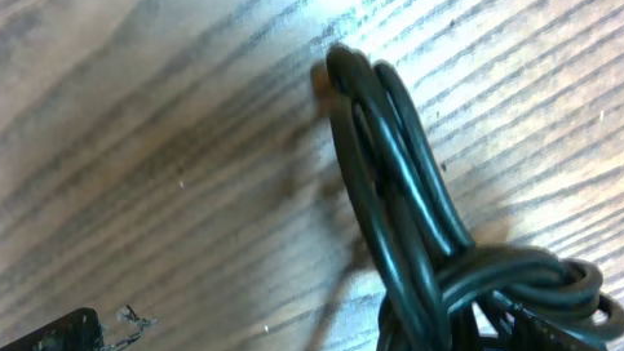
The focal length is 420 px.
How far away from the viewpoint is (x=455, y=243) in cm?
12.0

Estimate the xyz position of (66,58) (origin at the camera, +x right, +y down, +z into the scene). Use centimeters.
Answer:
(-7.2, -3.4, 12.4)

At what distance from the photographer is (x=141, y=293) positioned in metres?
0.141

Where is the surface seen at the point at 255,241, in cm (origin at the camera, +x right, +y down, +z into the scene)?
(-1.9, 2.2, 14.0)

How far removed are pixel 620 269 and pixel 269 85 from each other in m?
0.145

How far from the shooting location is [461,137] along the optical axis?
0.454 feet

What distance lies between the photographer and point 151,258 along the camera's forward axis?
0.454 feet

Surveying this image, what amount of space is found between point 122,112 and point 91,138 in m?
0.013

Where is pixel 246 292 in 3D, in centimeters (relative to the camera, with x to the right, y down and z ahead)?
(-2.3, 4.0, 14.4)

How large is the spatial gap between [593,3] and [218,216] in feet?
0.451

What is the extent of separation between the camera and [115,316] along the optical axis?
0.465ft

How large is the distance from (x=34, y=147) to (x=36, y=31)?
1.35 inches

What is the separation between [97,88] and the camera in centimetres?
12.6

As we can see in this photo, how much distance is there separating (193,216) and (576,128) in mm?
132

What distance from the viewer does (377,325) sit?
151 mm

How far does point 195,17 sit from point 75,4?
0.034 meters

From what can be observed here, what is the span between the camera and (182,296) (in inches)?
5.60

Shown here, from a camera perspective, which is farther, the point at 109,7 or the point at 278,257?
the point at 278,257

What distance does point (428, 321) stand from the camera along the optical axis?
105 mm

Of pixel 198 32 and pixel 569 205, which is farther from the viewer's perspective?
pixel 569 205
